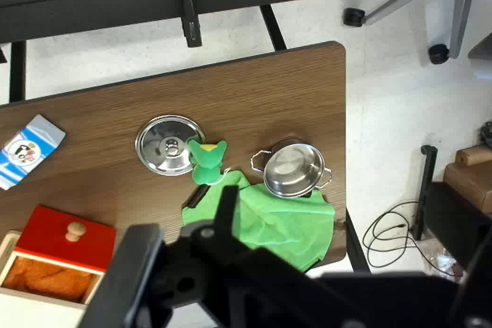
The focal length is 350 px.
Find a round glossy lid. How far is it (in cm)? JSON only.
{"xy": [157, 151], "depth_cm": 50.3}
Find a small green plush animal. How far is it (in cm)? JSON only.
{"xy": [206, 161], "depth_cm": 49.4}
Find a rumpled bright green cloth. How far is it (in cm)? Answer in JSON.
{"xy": [276, 220], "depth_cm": 58.8}
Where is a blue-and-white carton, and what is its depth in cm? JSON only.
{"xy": [22, 151], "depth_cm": 42.5}
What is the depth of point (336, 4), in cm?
107.0
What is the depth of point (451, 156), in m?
1.524
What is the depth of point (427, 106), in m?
1.355
